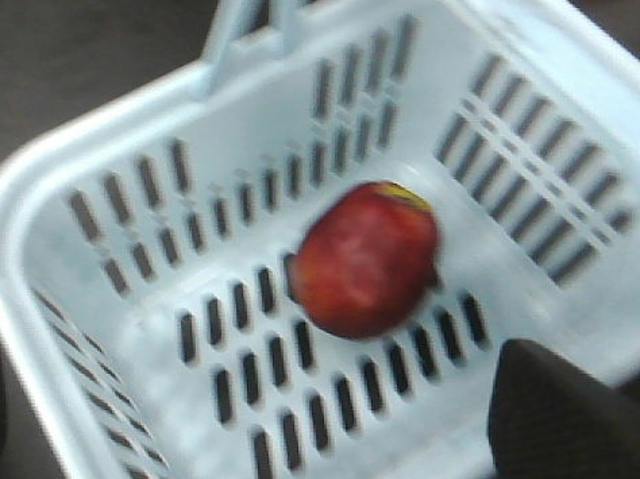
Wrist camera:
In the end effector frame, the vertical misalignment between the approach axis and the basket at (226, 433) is 7 inches down.
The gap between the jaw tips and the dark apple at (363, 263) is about 9 inches.
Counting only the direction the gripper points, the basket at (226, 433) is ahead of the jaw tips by 8 inches.
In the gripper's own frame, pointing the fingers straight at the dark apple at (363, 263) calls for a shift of 2 inches right and 3 inches down.
